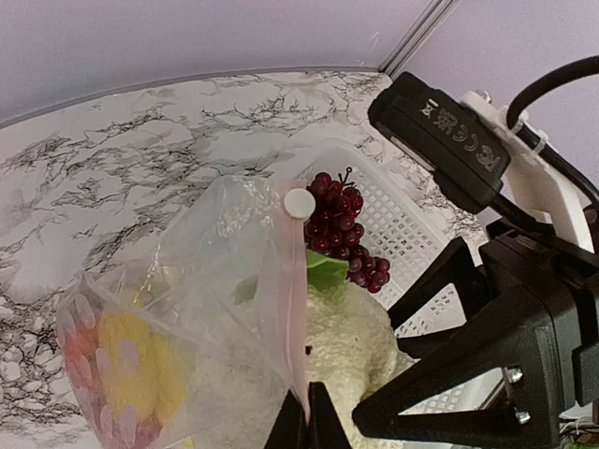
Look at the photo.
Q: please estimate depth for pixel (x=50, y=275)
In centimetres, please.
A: ~27.9 cm
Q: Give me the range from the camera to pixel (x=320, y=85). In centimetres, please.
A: ~56.8 cm
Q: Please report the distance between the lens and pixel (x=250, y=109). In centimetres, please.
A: ~47.8 cm
